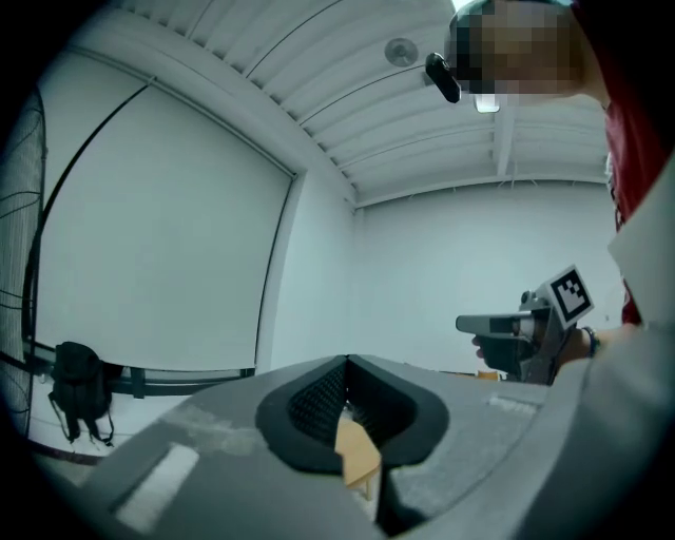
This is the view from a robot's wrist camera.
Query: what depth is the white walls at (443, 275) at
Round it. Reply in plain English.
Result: Its depth is about 1.5 m.
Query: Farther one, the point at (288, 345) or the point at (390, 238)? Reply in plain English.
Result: That's the point at (390, 238).
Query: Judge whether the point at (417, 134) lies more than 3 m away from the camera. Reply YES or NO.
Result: NO
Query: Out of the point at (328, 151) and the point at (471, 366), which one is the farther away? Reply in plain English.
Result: That's the point at (328, 151).
